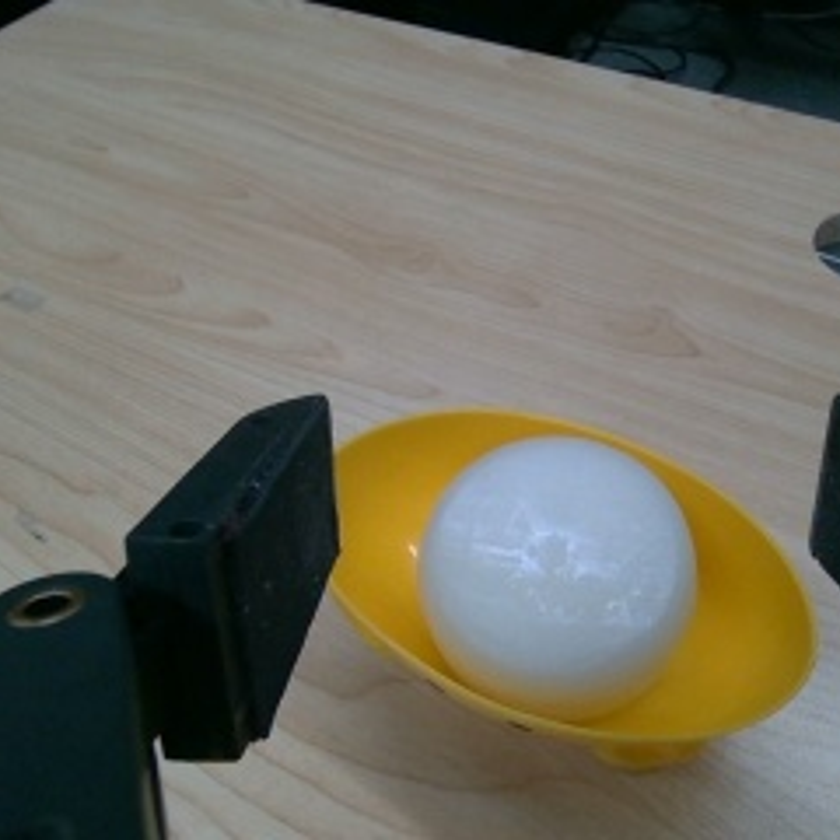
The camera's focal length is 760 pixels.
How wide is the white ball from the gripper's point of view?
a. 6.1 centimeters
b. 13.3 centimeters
a.
